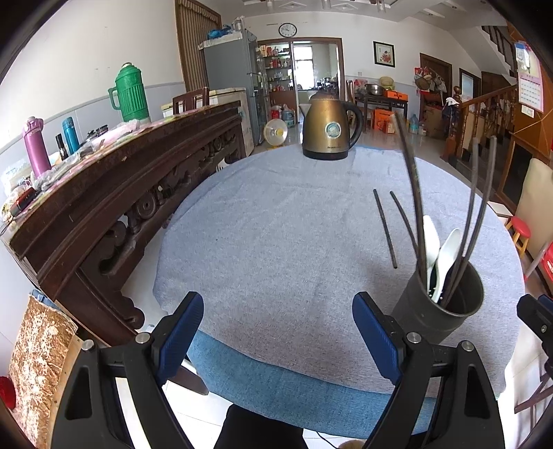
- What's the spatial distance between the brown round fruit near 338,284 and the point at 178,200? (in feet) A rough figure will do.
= Not found
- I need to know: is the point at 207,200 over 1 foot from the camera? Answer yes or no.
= Yes
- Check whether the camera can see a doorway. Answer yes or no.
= Yes
